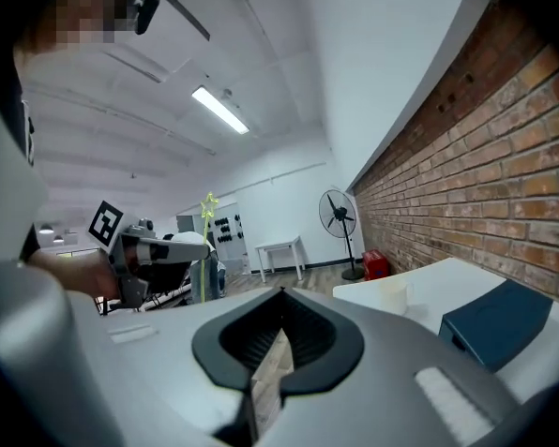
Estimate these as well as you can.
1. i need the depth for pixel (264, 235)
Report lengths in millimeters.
3251 millimeters
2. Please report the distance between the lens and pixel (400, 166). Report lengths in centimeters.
73 centimeters
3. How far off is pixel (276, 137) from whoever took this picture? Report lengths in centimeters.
297 centimeters
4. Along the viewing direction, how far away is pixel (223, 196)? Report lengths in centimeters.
364 centimeters
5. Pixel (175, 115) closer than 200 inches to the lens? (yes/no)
yes
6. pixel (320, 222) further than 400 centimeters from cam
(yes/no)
no
